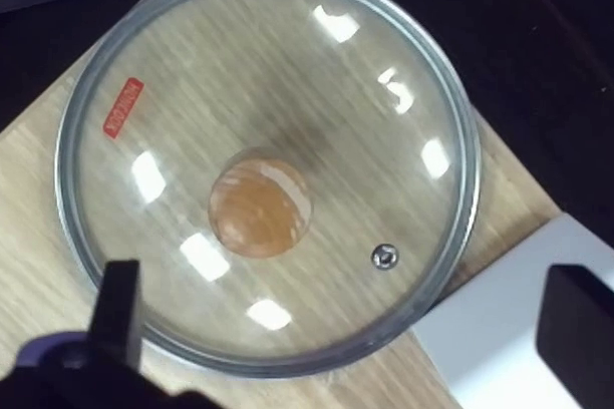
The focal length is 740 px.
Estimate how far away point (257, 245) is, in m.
0.26
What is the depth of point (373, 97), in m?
0.31
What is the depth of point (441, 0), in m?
1.12
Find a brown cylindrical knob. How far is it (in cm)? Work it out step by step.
Position in the image: (260, 197)
Opposite edges: (209, 207), (311, 207)
Apparent span = 311 − 209 = 102 px
True span ≈ 3.6 cm
Distance = focal length × true span / apparent span = 740 × 3.6 / 102 = 26.1 cm
